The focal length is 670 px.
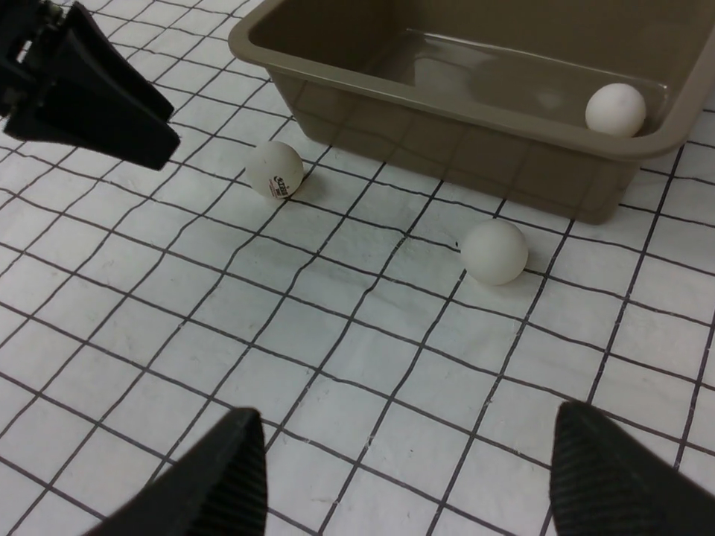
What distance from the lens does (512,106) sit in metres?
0.524

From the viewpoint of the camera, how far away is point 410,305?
40.9 cm

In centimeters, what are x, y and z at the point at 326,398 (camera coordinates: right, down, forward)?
(-1.7, 7.2, 37.3)

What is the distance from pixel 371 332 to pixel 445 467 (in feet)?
0.312

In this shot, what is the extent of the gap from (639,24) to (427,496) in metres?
0.386

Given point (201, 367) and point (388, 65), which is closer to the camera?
point (201, 367)

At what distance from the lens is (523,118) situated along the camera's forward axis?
376 mm

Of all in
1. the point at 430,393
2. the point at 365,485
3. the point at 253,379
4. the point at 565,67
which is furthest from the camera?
the point at 565,67

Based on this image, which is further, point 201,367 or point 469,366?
point 201,367

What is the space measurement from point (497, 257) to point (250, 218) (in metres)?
0.183

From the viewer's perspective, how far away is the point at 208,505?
0.290ft

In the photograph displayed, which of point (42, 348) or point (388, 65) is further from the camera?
point (388, 65)

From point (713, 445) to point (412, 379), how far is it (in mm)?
154

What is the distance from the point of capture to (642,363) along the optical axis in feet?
1.188

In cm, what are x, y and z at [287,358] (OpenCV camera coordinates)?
(-4.1, 5.3, 39.6)

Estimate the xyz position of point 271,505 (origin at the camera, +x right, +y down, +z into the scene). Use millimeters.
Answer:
(-43, 118, 337)

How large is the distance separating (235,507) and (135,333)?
0.347 metres

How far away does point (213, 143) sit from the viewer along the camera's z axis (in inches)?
21.44

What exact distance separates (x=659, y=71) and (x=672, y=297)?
0.711ft

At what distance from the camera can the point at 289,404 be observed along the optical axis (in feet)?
1.227

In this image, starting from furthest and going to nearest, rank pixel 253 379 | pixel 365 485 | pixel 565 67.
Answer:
pixel 565 67 > pixel 253 379 > pixel 365 485

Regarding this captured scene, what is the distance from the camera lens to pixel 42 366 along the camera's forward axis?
0.419 m

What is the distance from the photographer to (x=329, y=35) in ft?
1.784
